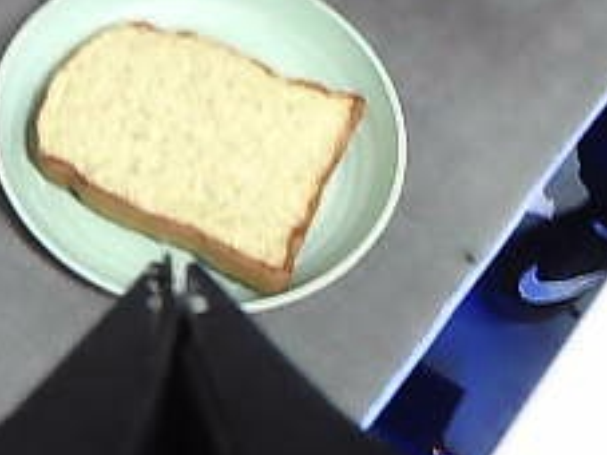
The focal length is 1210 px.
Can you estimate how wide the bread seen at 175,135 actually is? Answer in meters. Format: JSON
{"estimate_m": 0.140}

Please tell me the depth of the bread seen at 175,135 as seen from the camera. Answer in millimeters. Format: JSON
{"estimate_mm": 583}

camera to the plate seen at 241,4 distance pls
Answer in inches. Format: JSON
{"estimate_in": 25.3}

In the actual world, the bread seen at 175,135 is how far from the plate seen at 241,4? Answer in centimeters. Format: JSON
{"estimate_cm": 9.5}

